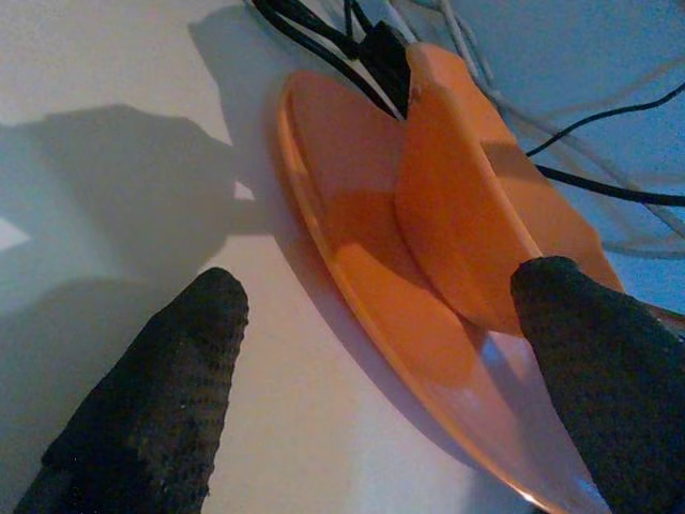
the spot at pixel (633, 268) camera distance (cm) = 38.2
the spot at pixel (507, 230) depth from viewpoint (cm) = 12.5
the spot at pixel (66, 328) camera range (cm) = 7.7
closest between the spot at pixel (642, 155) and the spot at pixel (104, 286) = spot at pixel (104, 286)
